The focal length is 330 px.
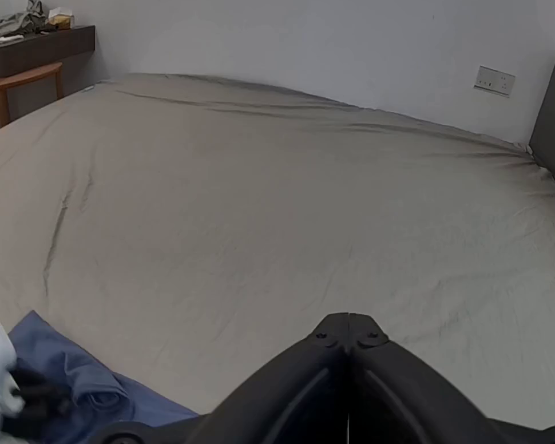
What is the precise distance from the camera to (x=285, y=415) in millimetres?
66

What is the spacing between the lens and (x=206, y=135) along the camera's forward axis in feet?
3.031

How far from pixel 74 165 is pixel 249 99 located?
70.3 centimetres

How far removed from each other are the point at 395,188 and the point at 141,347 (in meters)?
0.647

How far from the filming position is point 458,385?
35.7cm

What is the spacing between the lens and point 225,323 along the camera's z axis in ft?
1.445

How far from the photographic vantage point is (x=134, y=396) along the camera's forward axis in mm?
326

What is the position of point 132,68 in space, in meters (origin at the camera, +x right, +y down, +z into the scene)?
(-0.793, -0.749, 1.485)

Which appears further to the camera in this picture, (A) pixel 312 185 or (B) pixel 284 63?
(B) pixel 284 63

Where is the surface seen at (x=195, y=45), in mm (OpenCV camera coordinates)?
(-413, -783, 1331)

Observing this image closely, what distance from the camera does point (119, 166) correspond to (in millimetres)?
742

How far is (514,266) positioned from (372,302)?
0.333 metres

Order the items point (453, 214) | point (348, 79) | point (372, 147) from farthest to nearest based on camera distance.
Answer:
point (348, 79) > point (372, 147) > point (453, 214)

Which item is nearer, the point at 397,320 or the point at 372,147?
the point at 397,320

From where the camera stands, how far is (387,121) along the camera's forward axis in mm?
1161

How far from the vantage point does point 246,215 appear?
0.636m

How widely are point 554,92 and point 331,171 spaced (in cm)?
104.3

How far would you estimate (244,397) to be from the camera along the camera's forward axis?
7.1cm

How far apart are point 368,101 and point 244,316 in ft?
3.692

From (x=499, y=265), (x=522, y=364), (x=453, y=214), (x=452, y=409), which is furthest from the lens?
(x=453, y=214)

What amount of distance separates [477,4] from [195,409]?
1.484 metres

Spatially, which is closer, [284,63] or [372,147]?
[372,147]

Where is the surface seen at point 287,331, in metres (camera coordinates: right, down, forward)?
(0.009, 0.151, 0.436)
